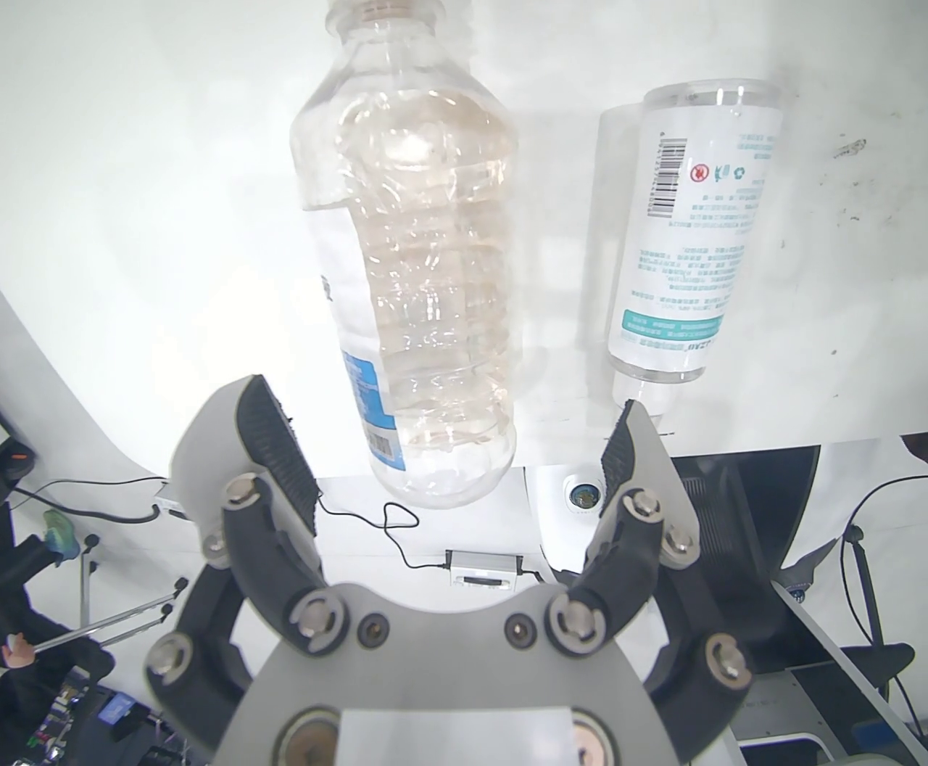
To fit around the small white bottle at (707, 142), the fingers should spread 1.4 in.
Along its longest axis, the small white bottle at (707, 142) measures 4.2 in.
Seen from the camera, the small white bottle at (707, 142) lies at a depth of 3.6 in.
